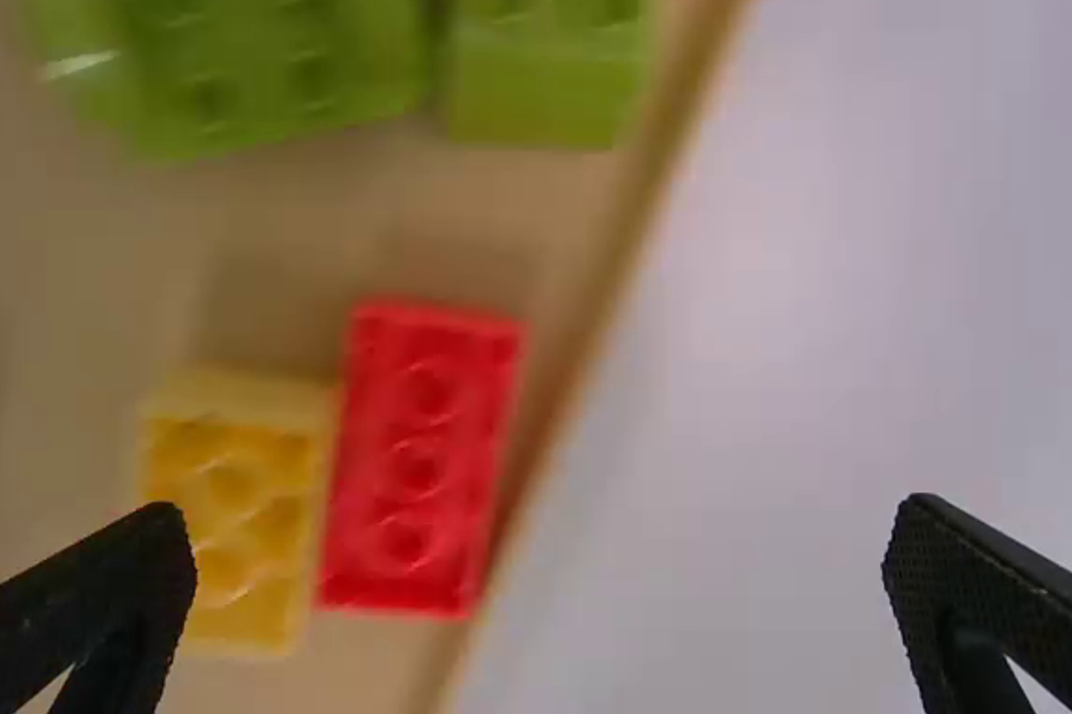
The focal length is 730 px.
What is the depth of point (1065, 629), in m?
0.064
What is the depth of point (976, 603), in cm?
7.7
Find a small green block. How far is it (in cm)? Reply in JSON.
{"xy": [551, 49], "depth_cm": 12.0}
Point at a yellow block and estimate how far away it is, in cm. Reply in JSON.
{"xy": [235, 521], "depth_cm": 13.4}
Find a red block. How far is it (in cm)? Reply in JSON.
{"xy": [423, 454], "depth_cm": 14.9}
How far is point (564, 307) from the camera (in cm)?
15.7
